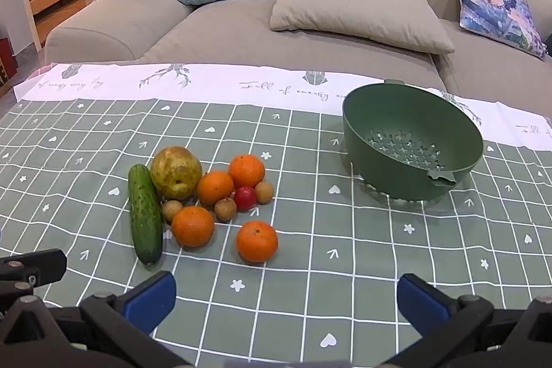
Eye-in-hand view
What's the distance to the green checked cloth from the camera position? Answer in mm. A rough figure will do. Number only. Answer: 368
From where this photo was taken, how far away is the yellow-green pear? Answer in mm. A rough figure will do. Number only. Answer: 370
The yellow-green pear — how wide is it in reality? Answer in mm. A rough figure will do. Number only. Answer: 62
